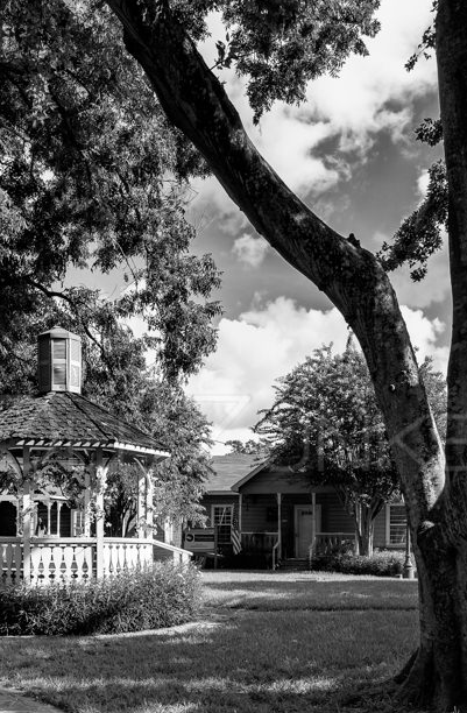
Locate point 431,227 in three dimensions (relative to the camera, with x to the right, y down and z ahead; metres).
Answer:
(2.43, -1.57, 10.18)

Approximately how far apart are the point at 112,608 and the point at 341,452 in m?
15.5

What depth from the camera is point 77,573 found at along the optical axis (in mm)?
13716

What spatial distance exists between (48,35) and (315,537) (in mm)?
24418

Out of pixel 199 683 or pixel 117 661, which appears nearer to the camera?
pixel 199 683

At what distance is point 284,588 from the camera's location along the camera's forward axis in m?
20.2

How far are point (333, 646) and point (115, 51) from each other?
9410 mm

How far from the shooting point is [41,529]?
2909 cm

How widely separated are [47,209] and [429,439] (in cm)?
1121

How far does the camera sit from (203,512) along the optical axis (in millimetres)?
29327

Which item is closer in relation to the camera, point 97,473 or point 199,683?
point 199,683

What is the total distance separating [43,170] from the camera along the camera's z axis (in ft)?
53.5

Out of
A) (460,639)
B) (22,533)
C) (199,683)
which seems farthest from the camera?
(22,533)

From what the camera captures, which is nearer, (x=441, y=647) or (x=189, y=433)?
(x=441, y=647)

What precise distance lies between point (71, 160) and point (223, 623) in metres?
8.32

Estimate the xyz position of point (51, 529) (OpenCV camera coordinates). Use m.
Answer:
(-6.97, 6.64, 30.17)

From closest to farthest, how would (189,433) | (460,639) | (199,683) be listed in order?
(460,639)
(199,683)
(189,433)

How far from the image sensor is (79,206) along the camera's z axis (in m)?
15.4

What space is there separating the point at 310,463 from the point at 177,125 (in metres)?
22.4

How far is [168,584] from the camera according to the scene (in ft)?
44.4

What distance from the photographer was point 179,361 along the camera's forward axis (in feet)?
56.2

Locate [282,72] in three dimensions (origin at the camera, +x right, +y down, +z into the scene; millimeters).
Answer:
(583, -3429, 10066)

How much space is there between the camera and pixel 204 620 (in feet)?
44.7
